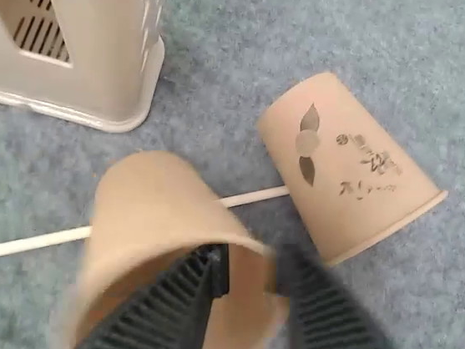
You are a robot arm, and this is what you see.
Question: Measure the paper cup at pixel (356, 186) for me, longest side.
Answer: 8.4 centimeters

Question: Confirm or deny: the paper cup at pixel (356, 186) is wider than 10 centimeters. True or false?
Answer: False

